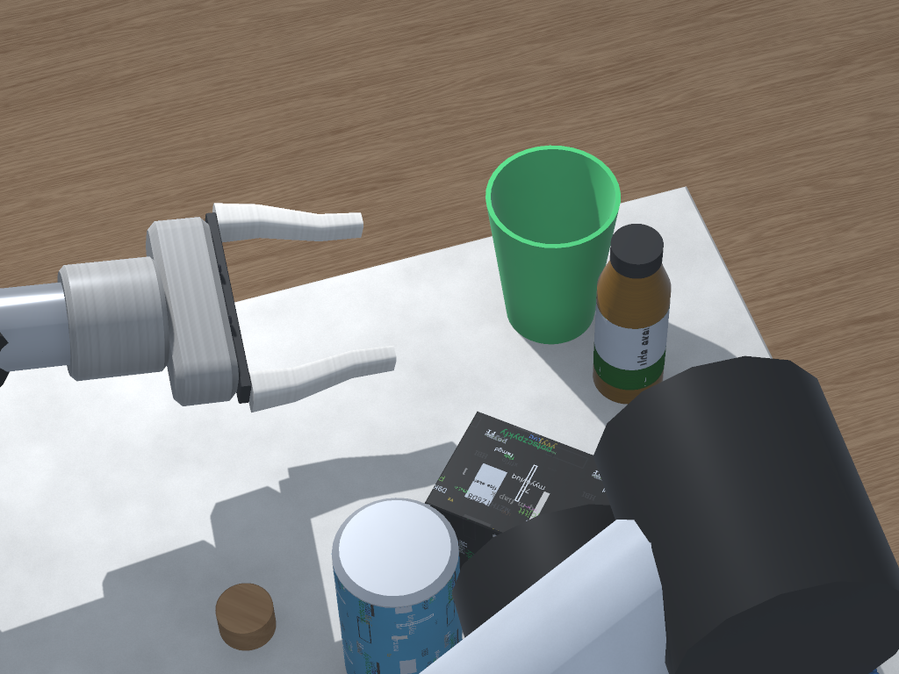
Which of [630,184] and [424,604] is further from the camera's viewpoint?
[630,184]

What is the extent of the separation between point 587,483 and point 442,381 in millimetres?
171

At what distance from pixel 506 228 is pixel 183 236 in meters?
0.188

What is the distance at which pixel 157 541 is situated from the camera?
1294 mm

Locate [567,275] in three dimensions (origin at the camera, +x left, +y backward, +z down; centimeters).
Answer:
(-7.0, -130.6, -3.6)

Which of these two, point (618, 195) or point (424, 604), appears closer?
point (424, 604)

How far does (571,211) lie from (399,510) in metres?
0.280

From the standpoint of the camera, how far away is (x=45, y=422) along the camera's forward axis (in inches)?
53.03

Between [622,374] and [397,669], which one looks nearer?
[397,669]

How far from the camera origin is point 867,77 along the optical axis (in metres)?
2.604

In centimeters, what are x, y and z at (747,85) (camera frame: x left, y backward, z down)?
(-35.0, -260.0, -29.5)

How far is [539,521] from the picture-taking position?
1.038m

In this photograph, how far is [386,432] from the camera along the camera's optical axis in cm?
133.7

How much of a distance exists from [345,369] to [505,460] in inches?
4.00

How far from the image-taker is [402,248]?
8.083ft

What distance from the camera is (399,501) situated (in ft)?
3.812

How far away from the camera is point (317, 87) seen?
102.94 inches
